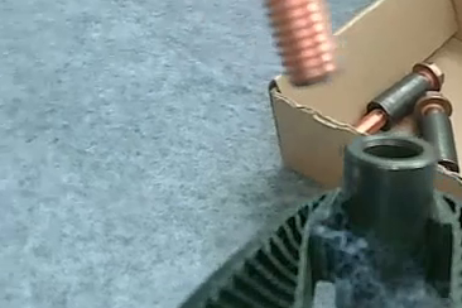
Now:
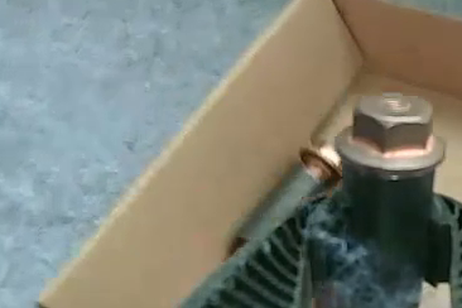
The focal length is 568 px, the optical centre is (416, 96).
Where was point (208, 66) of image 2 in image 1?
[343, 23]
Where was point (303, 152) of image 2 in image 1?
[416, 66]
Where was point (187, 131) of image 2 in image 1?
[356, 22]
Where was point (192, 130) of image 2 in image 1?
[359, 22]
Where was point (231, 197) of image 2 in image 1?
[368, 80]
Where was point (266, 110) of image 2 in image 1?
[397, 33]
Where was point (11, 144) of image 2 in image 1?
[206, 46]
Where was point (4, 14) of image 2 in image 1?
out of view
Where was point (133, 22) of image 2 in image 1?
out of view
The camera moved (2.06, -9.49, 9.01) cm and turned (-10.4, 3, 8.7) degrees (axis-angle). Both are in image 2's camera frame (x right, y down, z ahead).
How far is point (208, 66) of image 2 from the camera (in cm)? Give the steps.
In image 1: (343, 23)
Lens distortion: small
Without the rotation = (343, 23) rotated by (10.4, -3, -8.7) degrees = (290, -71)
Disparity in y = -71 − 66 = -137 px
Pixels from centre = -71 − 96 = -167 px
Depth = (focal length × move down − pixels from centre × move ahead) ÷ disparity = (568 × (-9.49) − (-167) × 9.01) ÷ (-137) = (-5390.32 − (-1504.67)) ÷ (-137) = -3885.65 ÷ (-137) = 28.4 cm
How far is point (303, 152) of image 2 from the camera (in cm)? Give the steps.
In image 1: (416, 66)
Lens distortion: small
Without the rotation = (416, 66) rotated by (10.4, -3, -8.7) degrees = (373, -37)
Disparity in y = -37 − 152 = -189 px
Pixels from centre = -37 − 96 = -133 px
Depth = (focal length × move down − pixels from centre × move ahead) ÷ disparity = (568 × (-9.49) − (-133) × 9.01) ÷ (-189) = (-5390.32 − (-1198.33)) ÷ (-189) = -4191.99 ÷ (-189) = 22.2 cm
